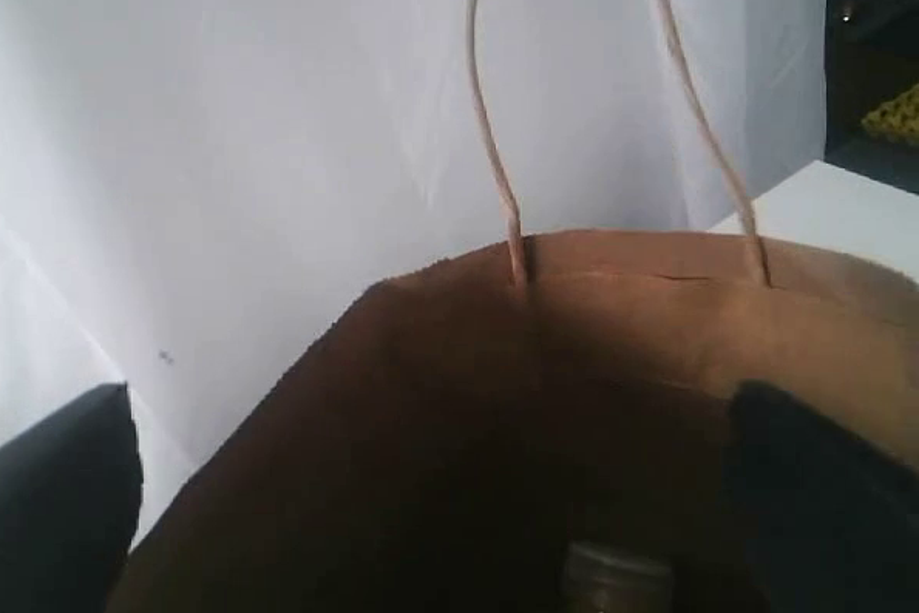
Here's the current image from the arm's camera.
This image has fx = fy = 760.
Question: To line the hand up with the round jar lid at (615, 567), how far left or right, and how far up or down?
Options: right by 68 mm / up by 136 mm | left by 68 mm / down by 136 mm | right by 68 mm / down by 136 mm | left by 68 mm / up by 136 mm
Answer: right by 68 mm / down by 136 mm

Question: How much further along its pointing direction must the tool tip go to reach the level of the round jar lid at (615, 567)?
Options: 176 mm | 114 mm | 74 mm
Answer: 114 mm

